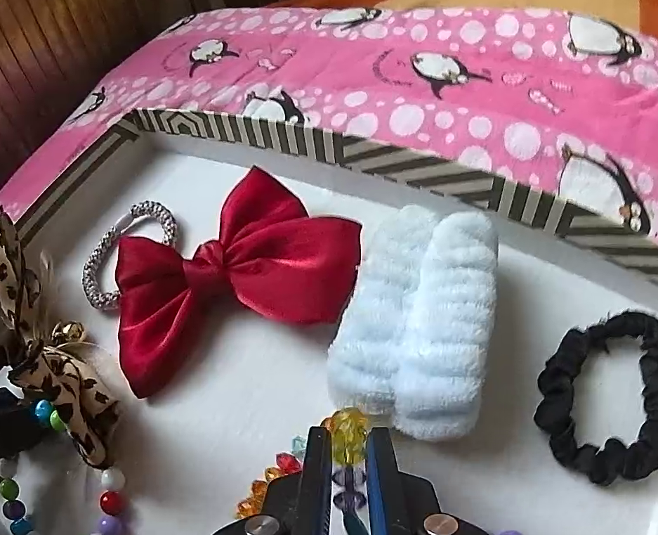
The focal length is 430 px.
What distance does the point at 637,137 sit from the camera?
0.189 metres

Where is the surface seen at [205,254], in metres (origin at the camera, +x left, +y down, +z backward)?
(0.050, -0.006, -0.172)

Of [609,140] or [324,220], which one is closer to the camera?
[324,220]

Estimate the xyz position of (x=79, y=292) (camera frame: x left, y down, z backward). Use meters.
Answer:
(0.130, 0.009, -0.199)

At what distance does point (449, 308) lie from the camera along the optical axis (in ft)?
0.407

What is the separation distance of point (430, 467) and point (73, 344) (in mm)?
160

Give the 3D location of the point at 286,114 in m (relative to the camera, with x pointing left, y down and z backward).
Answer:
(0.026, -0.093, -0.252)

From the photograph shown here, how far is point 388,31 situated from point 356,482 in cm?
29.6

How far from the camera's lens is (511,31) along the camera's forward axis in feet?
0.802

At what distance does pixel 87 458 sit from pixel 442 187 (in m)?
0.180

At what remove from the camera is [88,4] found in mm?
403

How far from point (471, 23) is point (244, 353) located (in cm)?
26.5

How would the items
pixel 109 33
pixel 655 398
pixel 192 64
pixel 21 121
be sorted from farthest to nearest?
1. pixel 109 33
2. pixel 21 121
3. pixel 192 64
4. pixel 655 398

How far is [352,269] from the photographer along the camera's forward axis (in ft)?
0.517

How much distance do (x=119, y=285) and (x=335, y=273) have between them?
3.71 inches

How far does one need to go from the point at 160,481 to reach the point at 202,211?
0.133m

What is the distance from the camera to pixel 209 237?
205 mm

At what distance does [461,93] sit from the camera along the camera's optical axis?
0.756 feet

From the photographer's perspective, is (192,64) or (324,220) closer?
(324,220)

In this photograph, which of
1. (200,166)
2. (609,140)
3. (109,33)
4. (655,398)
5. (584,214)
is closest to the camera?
(655,398)

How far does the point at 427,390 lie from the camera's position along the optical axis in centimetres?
11.3

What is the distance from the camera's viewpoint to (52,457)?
147mm
